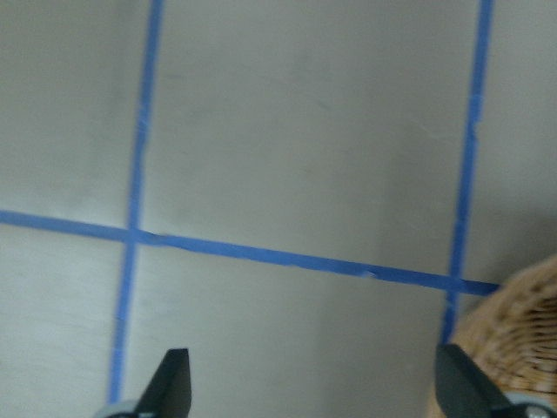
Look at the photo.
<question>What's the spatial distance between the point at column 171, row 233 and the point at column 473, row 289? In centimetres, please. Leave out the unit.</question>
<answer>22.4</answer>
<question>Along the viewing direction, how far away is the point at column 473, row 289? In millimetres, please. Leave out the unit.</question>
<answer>292</answer>
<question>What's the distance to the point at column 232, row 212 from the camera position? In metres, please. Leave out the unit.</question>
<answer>0.297</answer>
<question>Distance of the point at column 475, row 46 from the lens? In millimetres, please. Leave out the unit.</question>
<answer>289</answer>
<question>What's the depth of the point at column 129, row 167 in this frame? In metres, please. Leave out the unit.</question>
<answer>0.299</answer>
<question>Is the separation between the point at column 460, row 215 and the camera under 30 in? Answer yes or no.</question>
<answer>Yes</answer>
